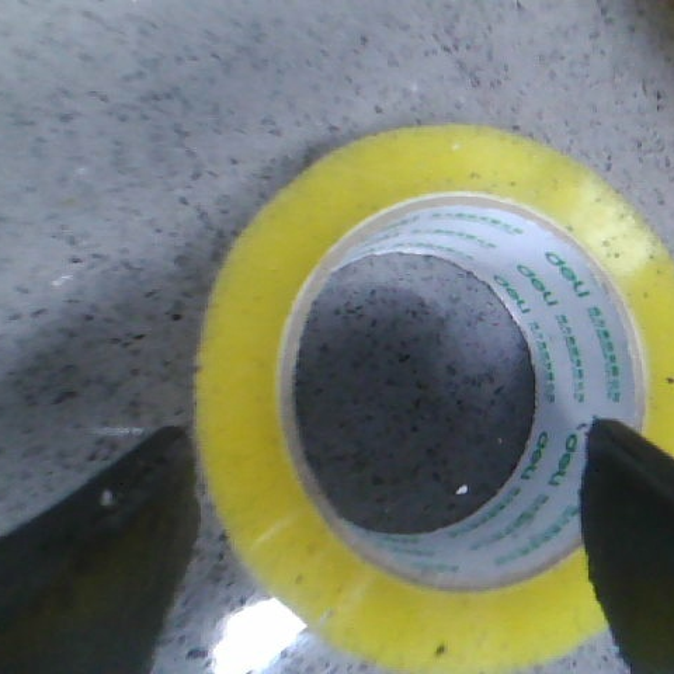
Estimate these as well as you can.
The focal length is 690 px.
**Question:** Point the gripper at the tape at pixel (489, 593): going by the camera picture, up or down? Answer in a sentence.
**Answer:** I'd say down.

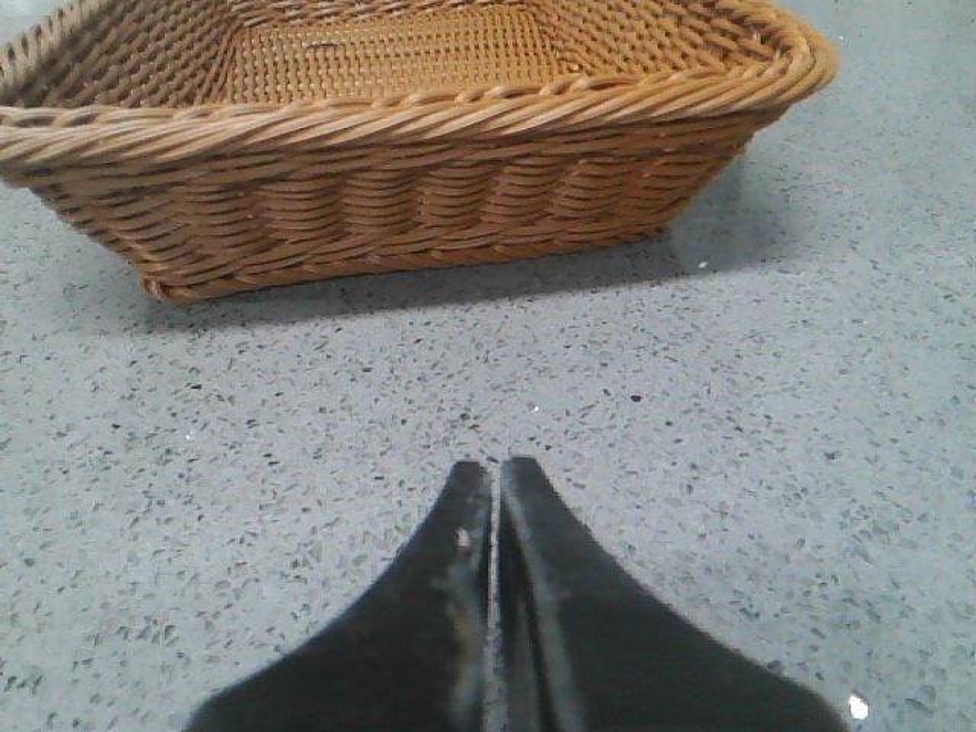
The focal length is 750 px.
**Question:** Point the gripper at the brown basket at pixel (238, 144): going by the camera picture, up or down? Answer in a sentence.
**Answer:** I'd say up.

